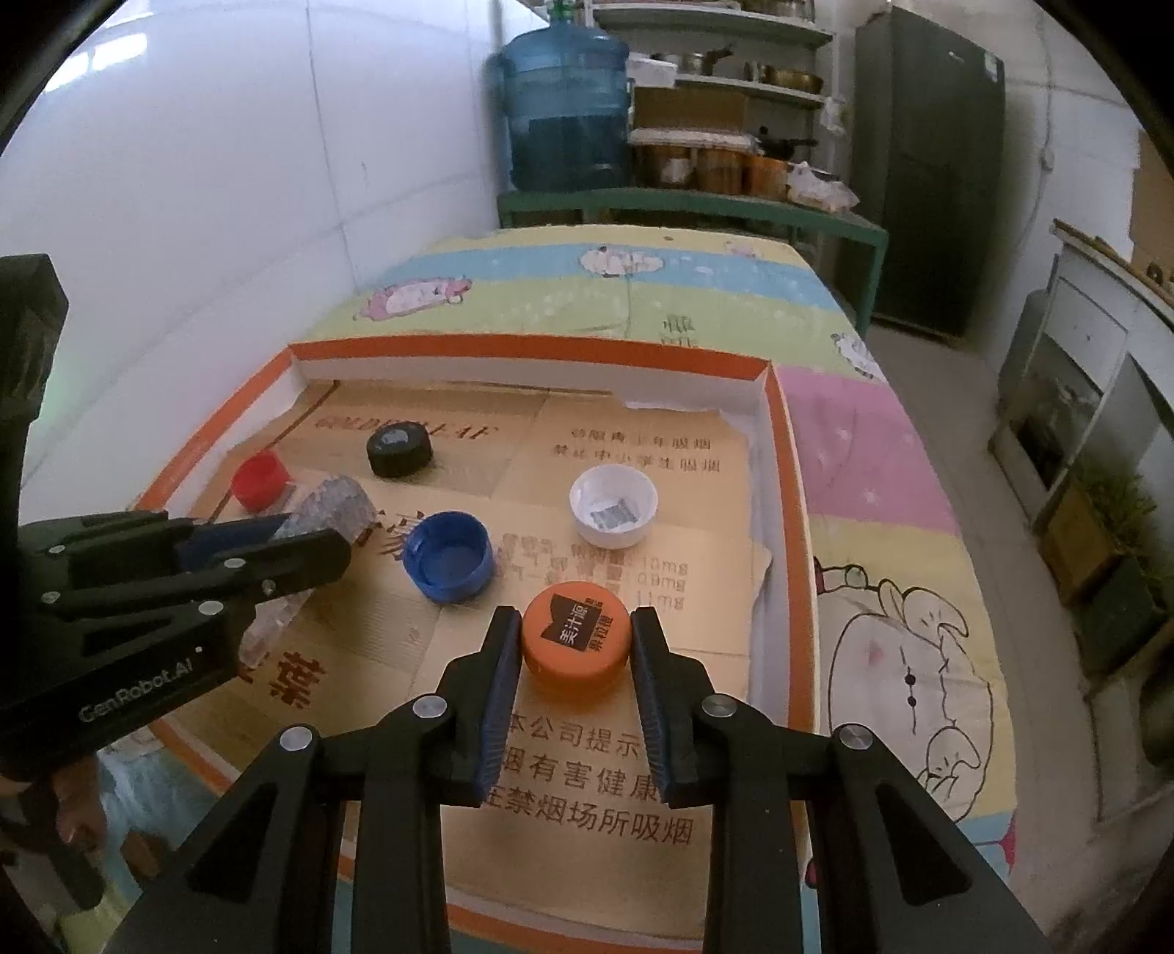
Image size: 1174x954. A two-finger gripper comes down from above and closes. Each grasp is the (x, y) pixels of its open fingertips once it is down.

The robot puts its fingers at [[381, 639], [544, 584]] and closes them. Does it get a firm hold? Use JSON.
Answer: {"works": false, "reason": "slips"}

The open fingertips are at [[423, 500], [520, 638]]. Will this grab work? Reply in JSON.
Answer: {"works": true}

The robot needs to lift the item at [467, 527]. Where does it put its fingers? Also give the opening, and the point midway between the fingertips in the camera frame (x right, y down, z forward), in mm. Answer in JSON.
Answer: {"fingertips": [[384, 595], [519, 537]], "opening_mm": 52, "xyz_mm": [-44, 22, 151]}

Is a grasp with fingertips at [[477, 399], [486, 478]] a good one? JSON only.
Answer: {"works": false, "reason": "misses"}

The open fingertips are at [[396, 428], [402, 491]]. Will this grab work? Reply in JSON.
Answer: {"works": true}

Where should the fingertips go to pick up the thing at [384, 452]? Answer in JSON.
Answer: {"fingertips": [[351, 476], [452, 435]]}

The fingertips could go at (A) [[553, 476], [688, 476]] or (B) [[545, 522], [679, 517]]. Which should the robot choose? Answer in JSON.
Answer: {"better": "B", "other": "slips"}

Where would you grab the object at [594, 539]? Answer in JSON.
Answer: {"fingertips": [[540, 517], [685, 520]]}

